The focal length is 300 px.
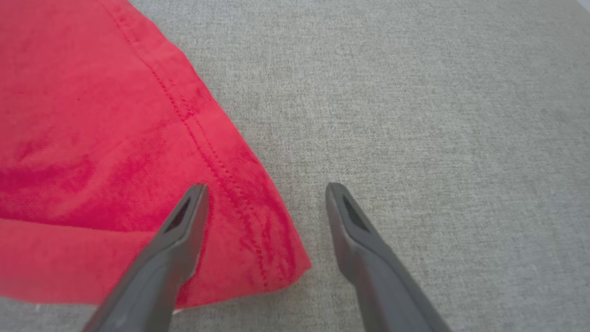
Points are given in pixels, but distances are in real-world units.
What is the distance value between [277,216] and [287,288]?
0.024 meters

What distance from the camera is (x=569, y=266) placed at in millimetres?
115

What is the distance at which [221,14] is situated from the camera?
0.545 feet

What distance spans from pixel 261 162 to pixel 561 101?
0.163 meters

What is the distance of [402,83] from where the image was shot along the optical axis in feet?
0.493

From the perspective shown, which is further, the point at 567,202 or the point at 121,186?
the point at 567,202

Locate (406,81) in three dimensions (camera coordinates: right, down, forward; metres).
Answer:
(0.056, -0.043, 0.152)

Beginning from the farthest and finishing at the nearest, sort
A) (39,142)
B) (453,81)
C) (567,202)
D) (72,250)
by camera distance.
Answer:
(453,81)
(567,202)
(39,142)
(72,250)

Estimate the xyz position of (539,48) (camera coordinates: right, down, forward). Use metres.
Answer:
(0.149, -0.071, 0.183)

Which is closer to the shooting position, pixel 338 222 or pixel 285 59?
pixel 338 222

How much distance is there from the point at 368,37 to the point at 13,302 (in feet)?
0.637

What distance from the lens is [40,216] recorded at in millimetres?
92

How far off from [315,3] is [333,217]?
0.471 ft

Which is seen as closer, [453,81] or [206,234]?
[206,234]

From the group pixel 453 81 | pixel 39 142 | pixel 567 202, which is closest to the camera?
pixel 39 142

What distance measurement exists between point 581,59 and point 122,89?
0.261 metres

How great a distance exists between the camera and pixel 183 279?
3.13 inches

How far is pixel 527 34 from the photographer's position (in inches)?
7.48

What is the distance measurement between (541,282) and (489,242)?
22mm

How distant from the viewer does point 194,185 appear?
0.100 metres

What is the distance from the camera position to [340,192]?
0.338 feet

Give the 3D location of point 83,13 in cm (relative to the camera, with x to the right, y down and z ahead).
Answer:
(-10.8, -7.8, 14.0)

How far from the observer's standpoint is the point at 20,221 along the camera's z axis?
84 mm
